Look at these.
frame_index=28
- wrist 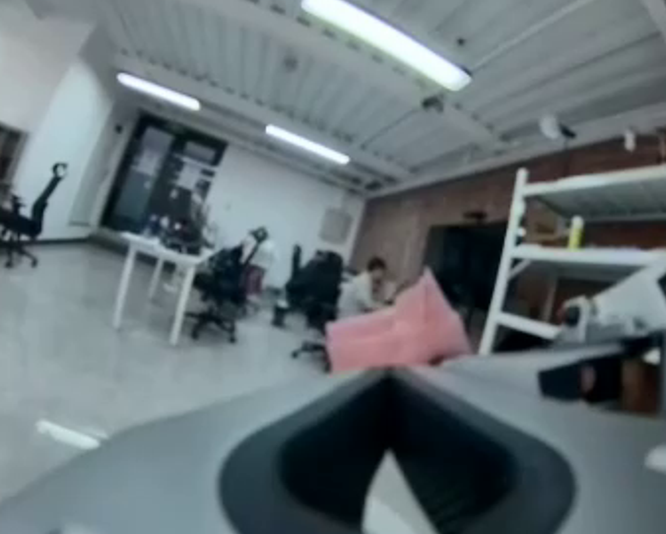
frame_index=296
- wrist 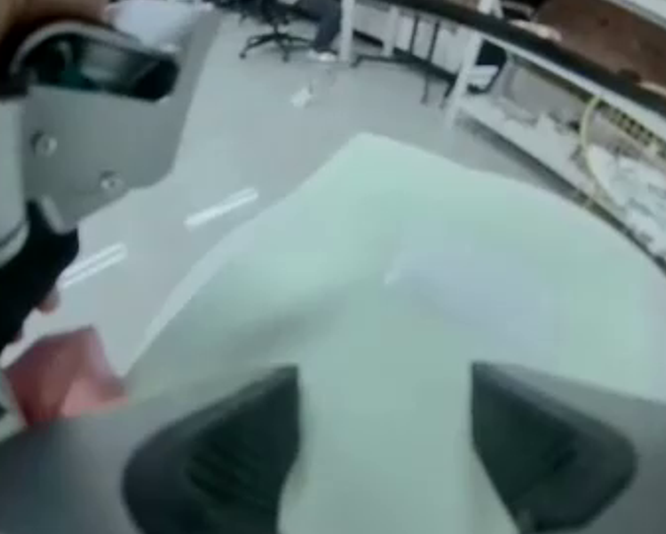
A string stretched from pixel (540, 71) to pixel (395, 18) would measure 1.4 m.
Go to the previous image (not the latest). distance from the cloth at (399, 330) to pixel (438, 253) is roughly 2.6 m
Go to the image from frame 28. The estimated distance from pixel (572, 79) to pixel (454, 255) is 1.7 m.
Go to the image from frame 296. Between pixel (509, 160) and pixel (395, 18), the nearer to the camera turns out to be pixel (509, 160).
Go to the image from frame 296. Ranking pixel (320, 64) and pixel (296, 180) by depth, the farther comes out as pixel (320, 64).
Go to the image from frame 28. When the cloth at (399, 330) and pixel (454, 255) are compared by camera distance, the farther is pixel (454, 255).
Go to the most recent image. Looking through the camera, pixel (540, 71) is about 1.3 m away.
